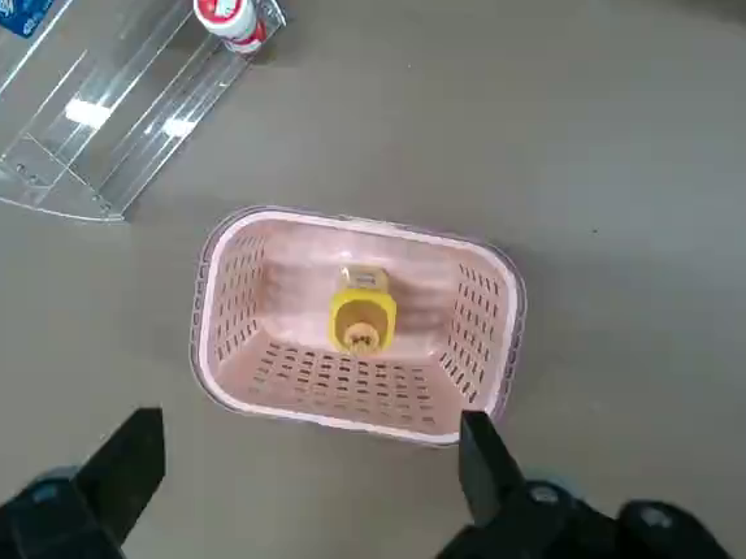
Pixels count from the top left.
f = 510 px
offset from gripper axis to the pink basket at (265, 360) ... left: 8.5cm; down: 12.4cm
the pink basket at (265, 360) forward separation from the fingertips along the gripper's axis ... 40.7cm
